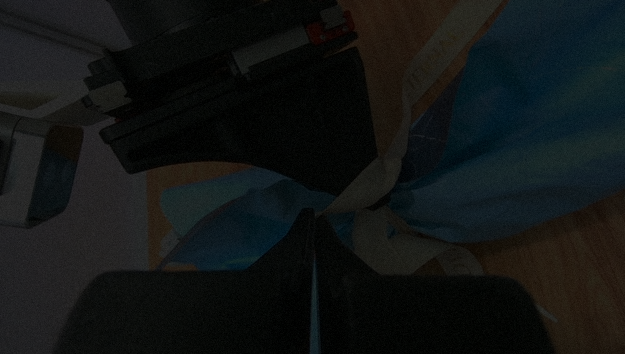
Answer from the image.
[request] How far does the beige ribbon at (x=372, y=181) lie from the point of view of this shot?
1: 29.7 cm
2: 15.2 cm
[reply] 2: 15.2 cm
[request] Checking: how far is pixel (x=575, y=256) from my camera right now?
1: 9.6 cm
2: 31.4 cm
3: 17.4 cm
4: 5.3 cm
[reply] 3: 17.4 cm
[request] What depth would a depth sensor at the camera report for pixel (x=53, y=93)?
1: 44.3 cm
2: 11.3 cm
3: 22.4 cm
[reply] 2: 11.3 cm
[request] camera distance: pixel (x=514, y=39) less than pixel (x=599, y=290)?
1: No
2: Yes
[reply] 2: Yes
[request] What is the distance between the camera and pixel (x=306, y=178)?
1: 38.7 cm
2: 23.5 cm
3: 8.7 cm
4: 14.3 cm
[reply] 4: 14.3 cm
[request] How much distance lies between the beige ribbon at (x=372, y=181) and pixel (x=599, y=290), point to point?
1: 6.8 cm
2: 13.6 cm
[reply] 2: 13.6 cm
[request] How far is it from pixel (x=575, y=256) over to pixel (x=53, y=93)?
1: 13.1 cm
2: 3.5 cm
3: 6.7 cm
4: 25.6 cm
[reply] 4: 25.6 cm
